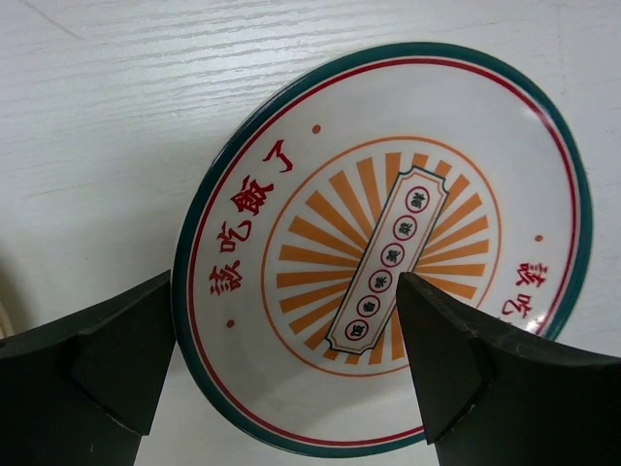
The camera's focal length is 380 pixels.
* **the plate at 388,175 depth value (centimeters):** 16.1
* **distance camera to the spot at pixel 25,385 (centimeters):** 6.7
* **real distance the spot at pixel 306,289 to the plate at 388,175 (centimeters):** 6.1
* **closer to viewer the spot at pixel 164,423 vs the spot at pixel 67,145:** spot at pixel 67,145
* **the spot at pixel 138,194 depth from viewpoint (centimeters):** 16.1
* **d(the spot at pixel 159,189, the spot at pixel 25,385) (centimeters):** 10.6
